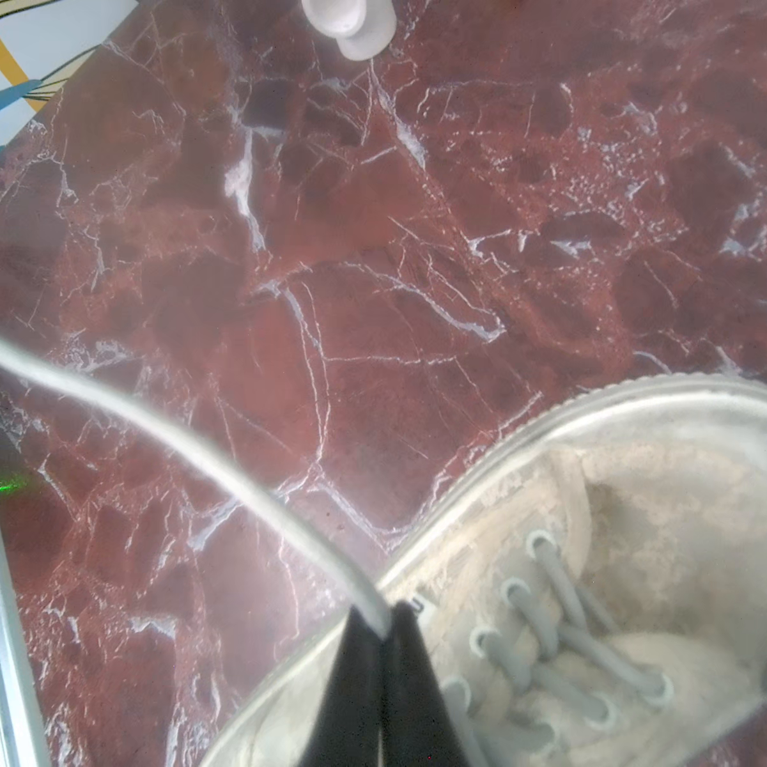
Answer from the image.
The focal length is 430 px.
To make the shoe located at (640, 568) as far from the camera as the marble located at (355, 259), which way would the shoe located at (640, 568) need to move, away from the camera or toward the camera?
Away from the camera.

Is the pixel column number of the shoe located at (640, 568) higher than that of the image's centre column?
Yes.

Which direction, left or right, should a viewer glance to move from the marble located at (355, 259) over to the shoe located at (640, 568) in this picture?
Right.

